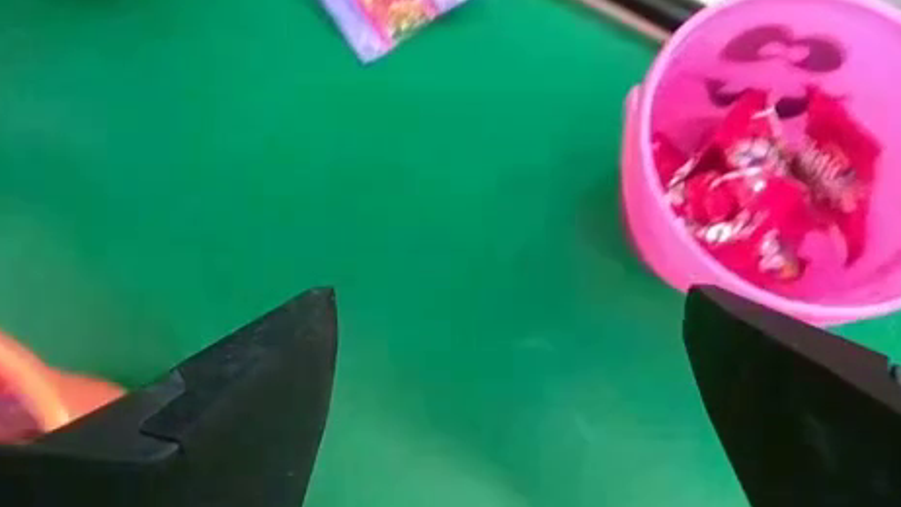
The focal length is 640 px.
Is the pink bucket near (812, 145) left or right of the gripper, and by how much? right: 171 mm
How far to go forward till I'm level with the pink bucket near (812, 145)? about 222 mm
